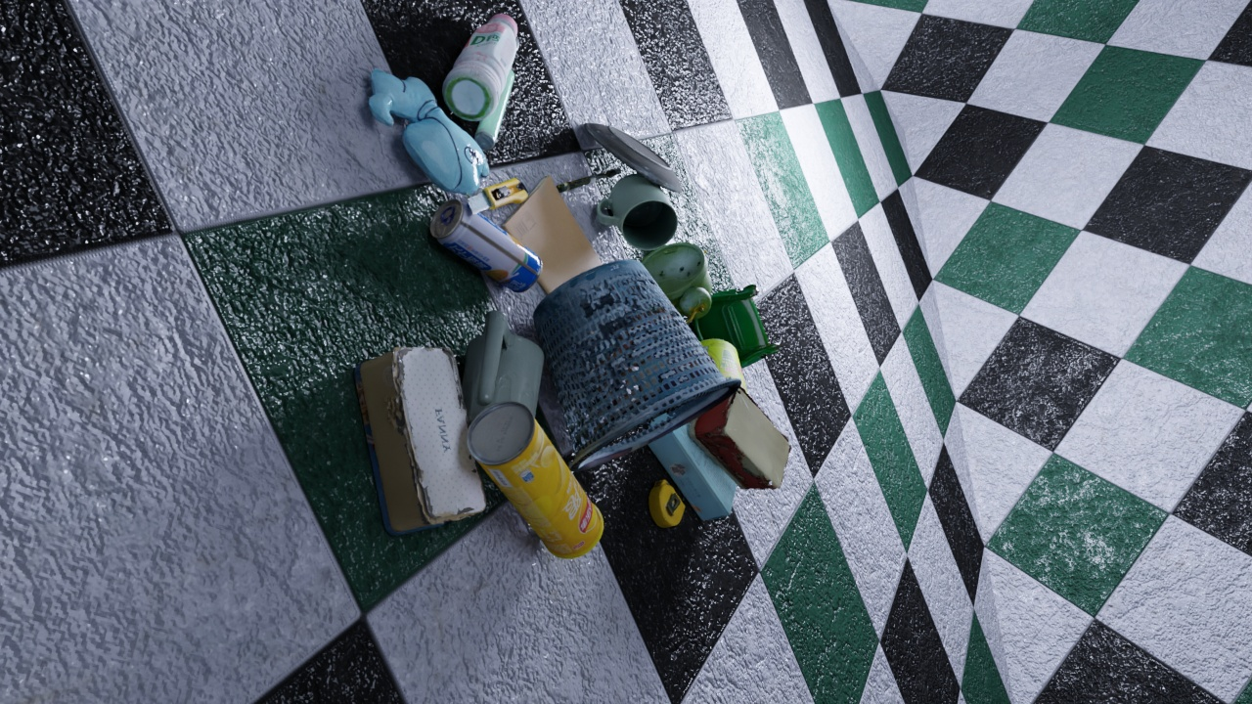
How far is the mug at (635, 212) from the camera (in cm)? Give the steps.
Opposite edges: (610, 192), (674, 235)
Actual size ≈ 11.4 cm
Apparent size = √((674 − 610)² + (235 − 192)²) = 77 px
Focal length ≈ 900 px
Depth = focal length × actual size ÷ apparent size = 900 × 11.4 ÷ 77 = 133.2 cm
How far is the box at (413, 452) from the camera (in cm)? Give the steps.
Opposite edges: (399, 348), (437, 527)
Actual size ≈ 17.3 cm
Apparent size = √((437 − 399)² + (527 − 348)²) = 183 px
Depth = focal length × actual size ÷ apparent size = 900 × 17.3 ÷ 183 = 85.1 cm
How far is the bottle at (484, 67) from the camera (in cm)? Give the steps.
Opposite edges: (513, 18), (454, 115)
Actual size ≈ 14.3 cm
Apparent size = √((513 − 454)² + (115 − 18)²) = 114 px
Depth = focal length × actual size ÷ apparent size = 900 × 14.3 ÷ 114 = 112.9 cm
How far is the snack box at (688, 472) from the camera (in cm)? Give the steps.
Opposite edges: (666, 434), (728, 515)
Actual size ≈ 14.6 cm
Apparent size = √((728 − 666)² + (515 − 434)²) = 102 px
Depth = focal length × actual size ÷ apparent size = 900 × 14.6 ÷ 102 = 128.8 cm
